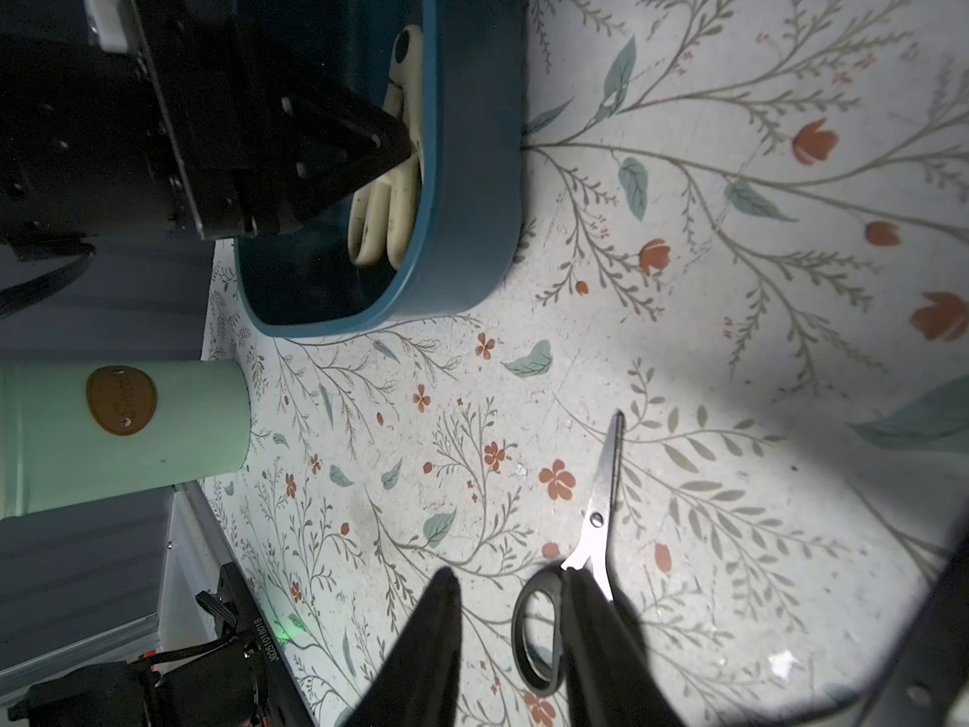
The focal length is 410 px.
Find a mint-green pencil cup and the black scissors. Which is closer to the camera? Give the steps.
Mint-green pencil cup: at (83, 432), depth ≈ 29.1 cm
Black scissors: at (539, 675), depth ≈ 18.0 cm
Compare the depths: 18.0 < 29.1
Answer: black scissors
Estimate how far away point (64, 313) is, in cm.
40.5
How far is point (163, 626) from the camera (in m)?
0.558
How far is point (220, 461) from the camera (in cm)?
36.6
